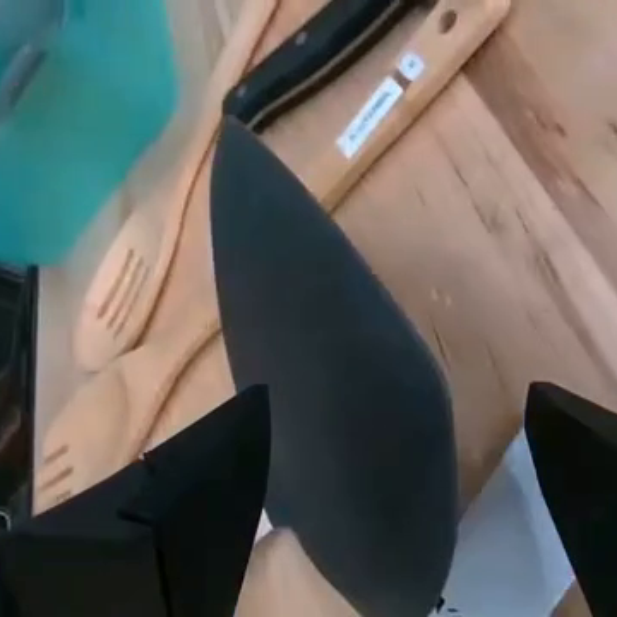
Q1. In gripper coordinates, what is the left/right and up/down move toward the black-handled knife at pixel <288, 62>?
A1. 3.7 centimetres left, then 6.9 centimetres up

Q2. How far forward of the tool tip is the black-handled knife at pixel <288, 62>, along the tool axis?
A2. 14.1 centimetres

